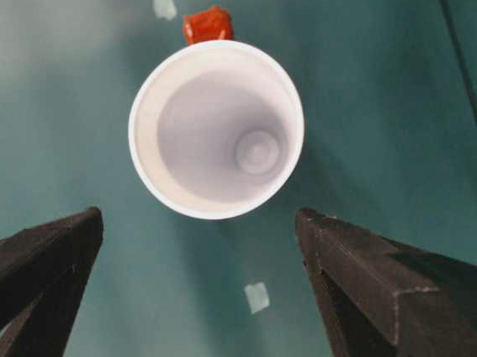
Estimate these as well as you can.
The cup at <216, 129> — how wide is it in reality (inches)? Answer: My estimate is 3.1 in.
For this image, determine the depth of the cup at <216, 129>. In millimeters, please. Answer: It's about 287 mm away.
